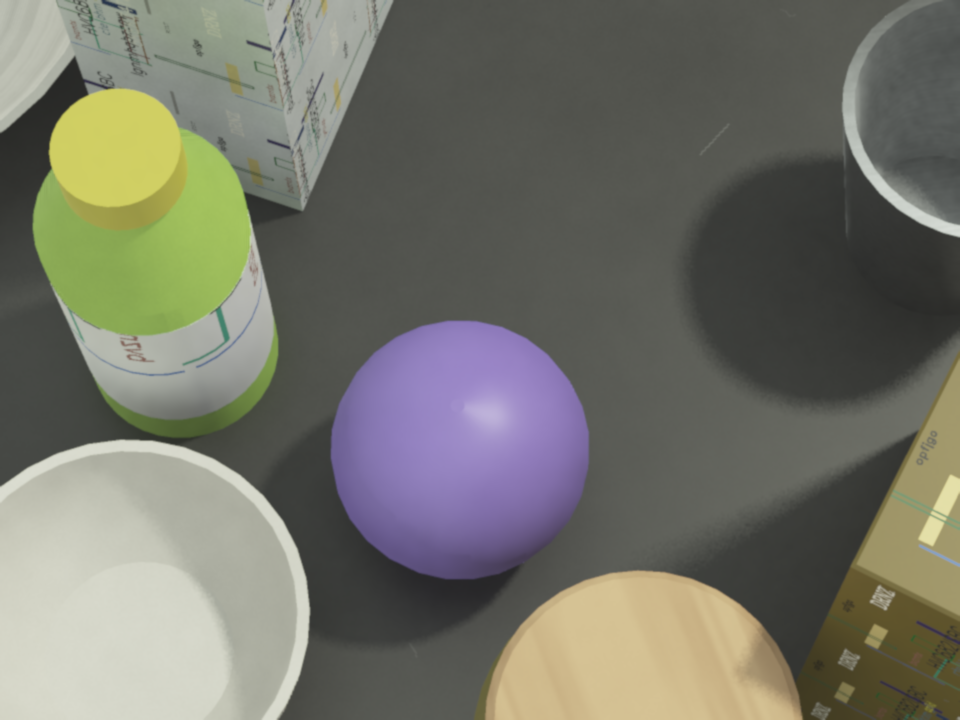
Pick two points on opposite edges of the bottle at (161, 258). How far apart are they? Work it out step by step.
Physical size ≈ 5.0 cm
Opposite edges: (57, 297), (251, 226)
Size in pixels = √((251 - 57)² + (297 - 226)²) = 207 px
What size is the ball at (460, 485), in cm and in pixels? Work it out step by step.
Physical size ≈ 6.5 cm
Opposite edges: (460, 321), (460, 578)
Size in pixels = 578 - 321 = 257 px
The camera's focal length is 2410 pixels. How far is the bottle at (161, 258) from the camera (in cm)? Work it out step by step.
Depth = focal length · physical size / size in pixels = 2410 · 5.0 / 207 = 58.2 cm
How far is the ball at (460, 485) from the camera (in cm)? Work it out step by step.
Depth = focal length · physical size / size in pixels = 2410 · 6.5 / 257 = 61.0 cm
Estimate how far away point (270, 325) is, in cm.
64.6
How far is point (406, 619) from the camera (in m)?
0.640
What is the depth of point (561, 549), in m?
0.647
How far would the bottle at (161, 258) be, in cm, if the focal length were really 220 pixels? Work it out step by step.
Depth = focal length · physical size / size in pixels = 220 · 5.0 / 207 = 5.3 cm
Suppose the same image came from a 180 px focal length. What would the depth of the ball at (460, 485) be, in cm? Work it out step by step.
Depth = focal length · physical size / size in pixels = 180 · 6.5 / 257 = 4.6 cm
